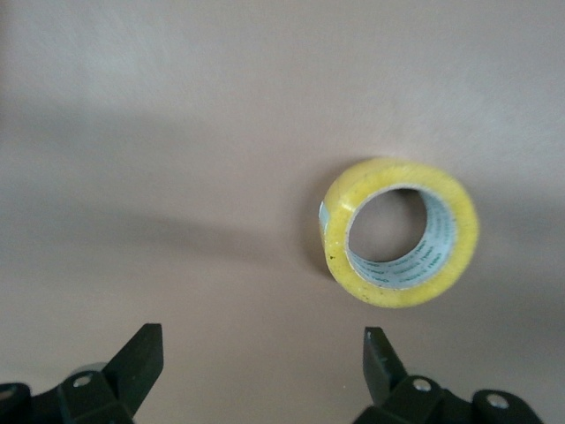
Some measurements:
L/R offset from the jaws to the tape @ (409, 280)	10.5 centimeters right
gripper line to the tape, vertical (wrist cam)	0.4 centimeters up
the tape forward distance from tips along the approach axis	9.9 centimeters
